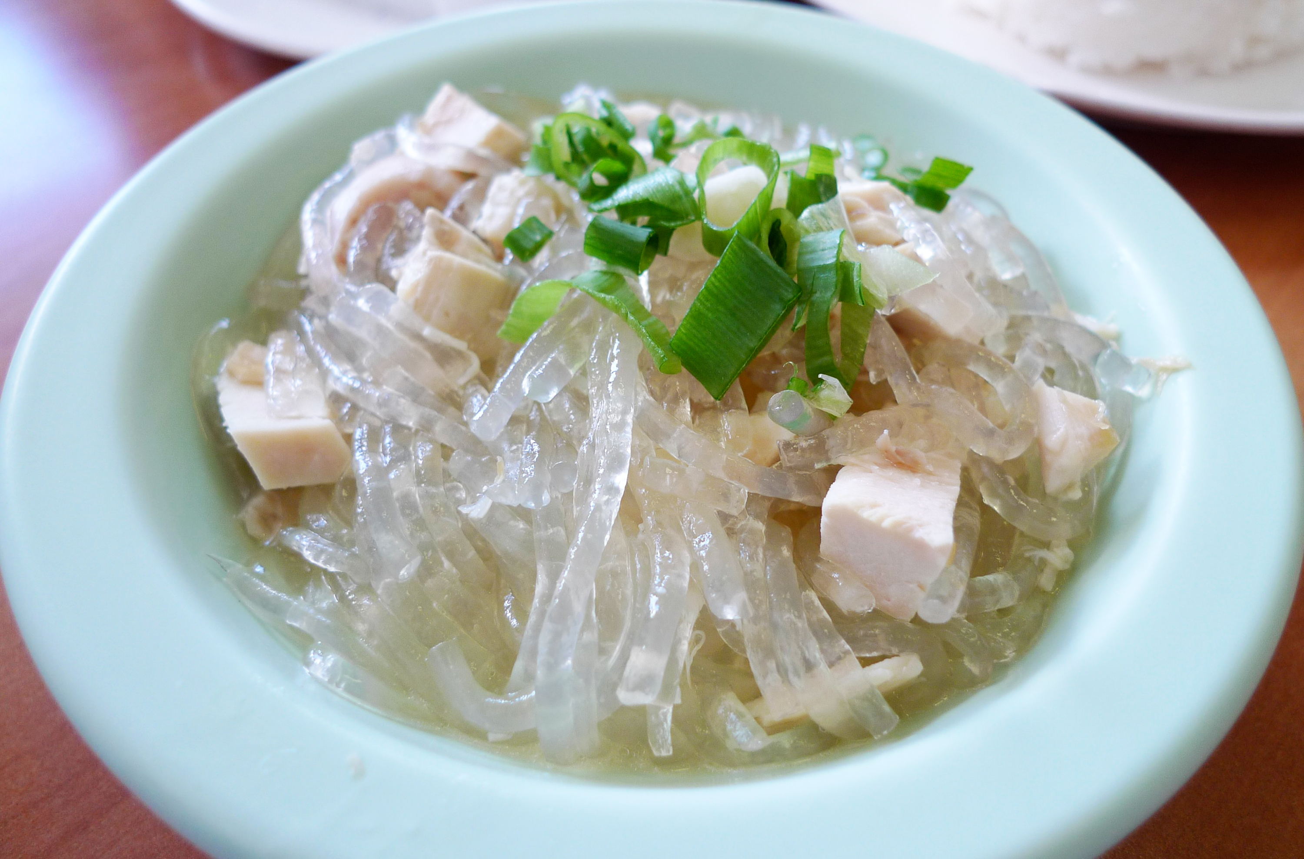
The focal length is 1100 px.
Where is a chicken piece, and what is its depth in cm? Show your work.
Position in the image: (892, 522)
Edge pixels: (883, 610), (901, 449)
Size in the image = sqrt((901 - 883)^2 + (610 - 449)^2) = 162 px
Actual size ≈ 2.0 cm
Distance from the camera = focal length * actual size / size in the image = 1100 * 2.0 / 162 = 13.6 cm
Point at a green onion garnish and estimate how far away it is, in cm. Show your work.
Position in the image: (601, 293)
Edge pixels: (517, 297), (669, 331)
Size in the image = sqrt((669 - 517)^2 + (331 - 297)^2) = 156 px
Actual size ≈ 2.2 cm
Distance from the camera = focal length * actual size / size in the image = 1100 * 2.2 / 156 = 15.5 cm
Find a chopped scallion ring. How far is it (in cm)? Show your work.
Position in the image: (733, 316)
Edge pixels: (699, 381), (733, 138)
Size in the image = sqrt((733 - 699)^2 + (381 - 138)^2) = 245 px
Actual size ≈ 3.2 cm
Distance from the camera = focal length * actual size / size in the image = 1100 * 3.2 / 245 = 14.4 cm
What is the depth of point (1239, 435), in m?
0.144
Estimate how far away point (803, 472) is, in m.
0.146
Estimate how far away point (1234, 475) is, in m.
0.140
